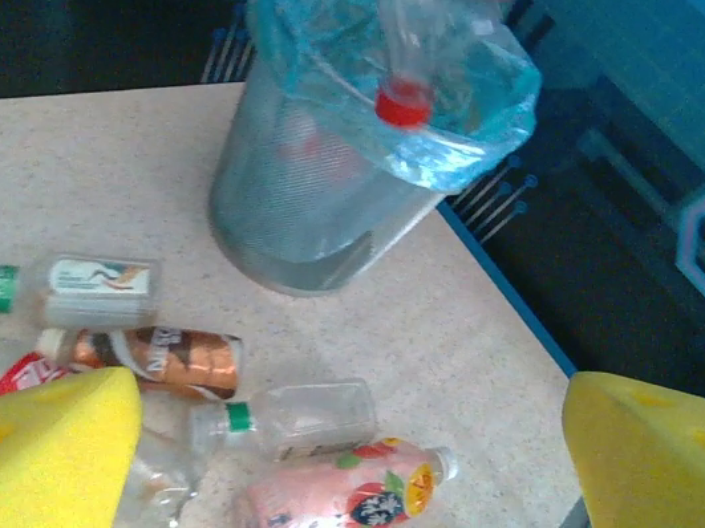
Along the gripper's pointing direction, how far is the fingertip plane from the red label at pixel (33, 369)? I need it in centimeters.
20.7
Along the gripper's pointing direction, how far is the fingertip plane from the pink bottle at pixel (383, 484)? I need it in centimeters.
21.2
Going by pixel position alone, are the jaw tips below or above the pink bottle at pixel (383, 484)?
above
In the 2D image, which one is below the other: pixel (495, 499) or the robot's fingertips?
pixel (495, 499)
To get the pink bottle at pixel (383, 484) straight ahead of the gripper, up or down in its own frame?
down
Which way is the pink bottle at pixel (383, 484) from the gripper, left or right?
right
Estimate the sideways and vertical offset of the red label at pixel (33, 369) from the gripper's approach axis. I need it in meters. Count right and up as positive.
(-0.230, -0.200)
